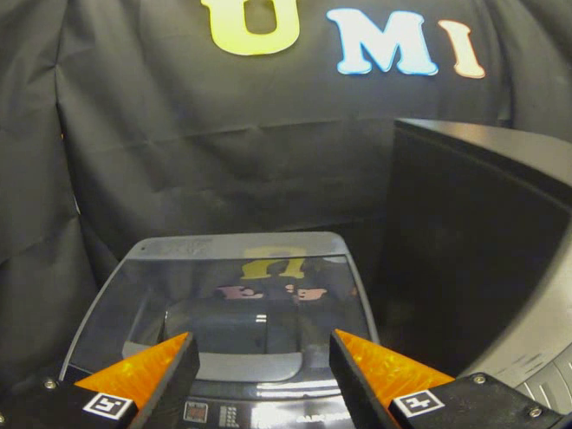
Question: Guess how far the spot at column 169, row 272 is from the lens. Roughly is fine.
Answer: 0.41 meters

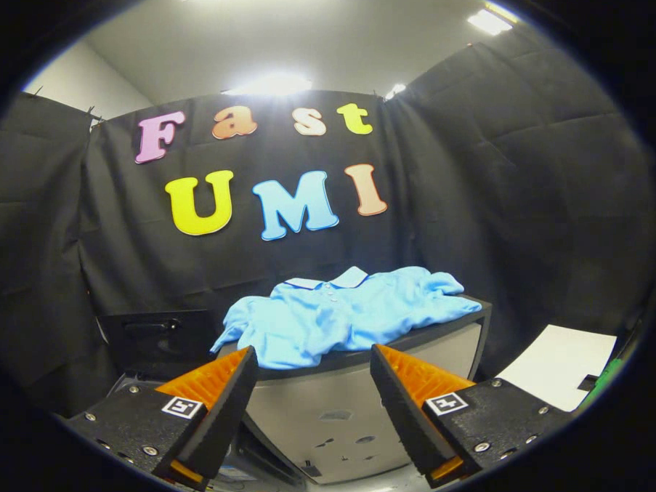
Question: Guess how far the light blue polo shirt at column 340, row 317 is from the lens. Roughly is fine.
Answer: 0.28 meters

